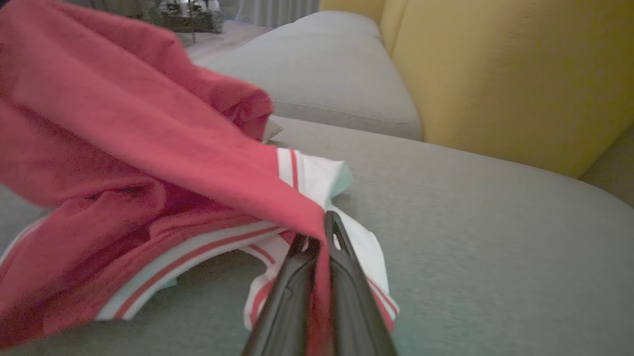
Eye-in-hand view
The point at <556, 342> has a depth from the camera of 15.2 cm.
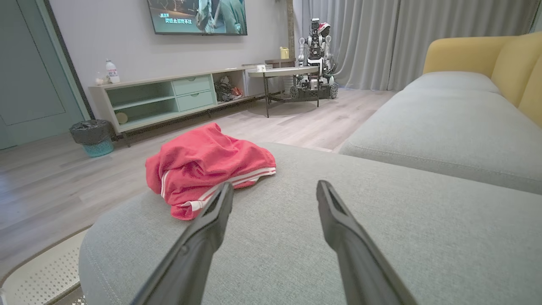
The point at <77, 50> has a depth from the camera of 163.0 cm.
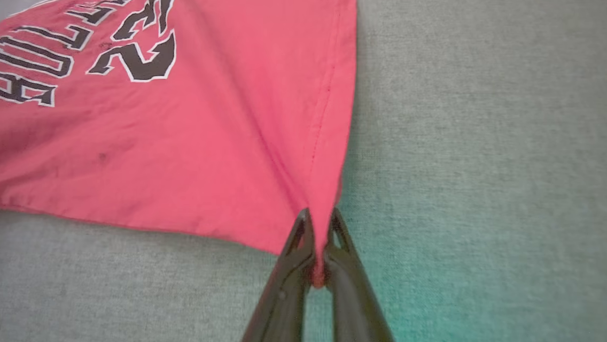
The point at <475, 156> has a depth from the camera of 14.9 cm.
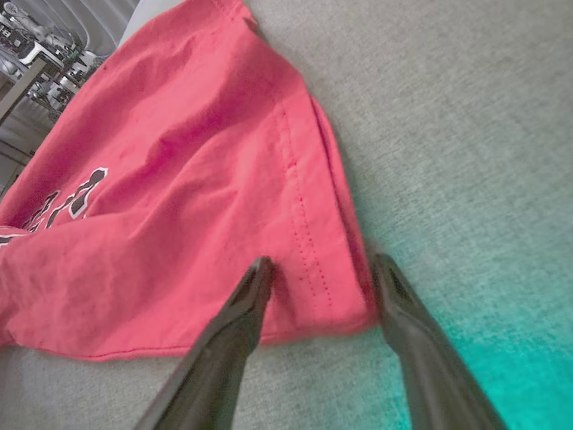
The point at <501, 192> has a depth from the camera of 7.4 cm.
